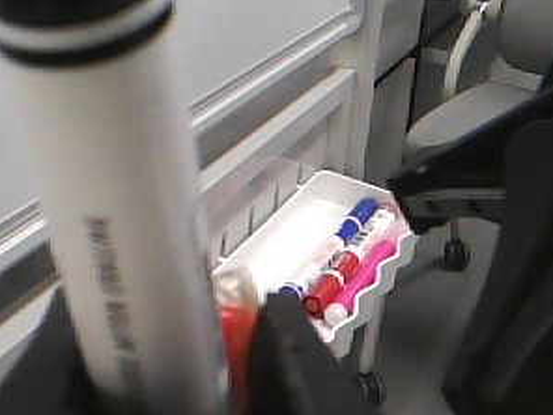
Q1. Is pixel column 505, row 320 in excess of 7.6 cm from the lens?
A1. yes

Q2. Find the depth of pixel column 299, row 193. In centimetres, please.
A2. 68.0 cm

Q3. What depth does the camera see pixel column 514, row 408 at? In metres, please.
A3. 0.179 m

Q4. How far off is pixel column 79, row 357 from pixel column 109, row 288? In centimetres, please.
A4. 1.5 cm

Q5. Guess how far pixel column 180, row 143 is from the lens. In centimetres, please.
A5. 7.9 cm

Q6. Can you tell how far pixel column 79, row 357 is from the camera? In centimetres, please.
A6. 9.3 cm

